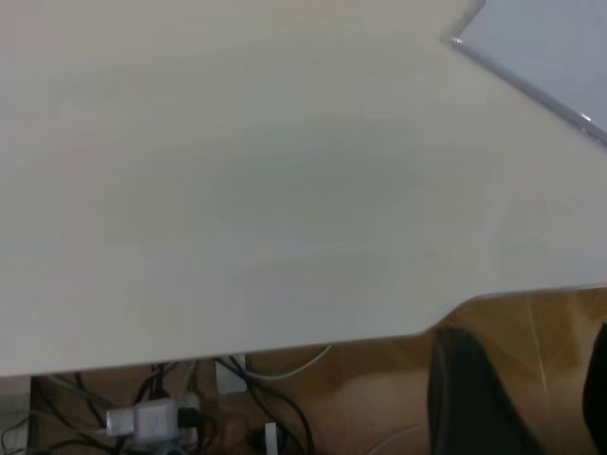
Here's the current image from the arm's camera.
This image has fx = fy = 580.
1. Tell me the distance between the power strip at pixel [152, 417] and the bag at pixel [541, 48].
Estimated: 38.1 inches.
2. Which one is more in the foreground, point [254, 204] or the power strip at pixel [152, 417]?
Point [254, 204] is closest.
3. In this picture, how far from the camera is the bag at pixel [541, 48]?
Roughly 19.1 inches.
4. Tell me how far into the scene point [54, 142] sits, measured from the camera.
The depth is 18.9 inches.
5. How far away from the viewer does point [35, 152] sit?
Maybe 18.8 inches.
6. If you measured from the camera, would point [37, 242] or point [507, 343] be closer?
It's point [37, 242].
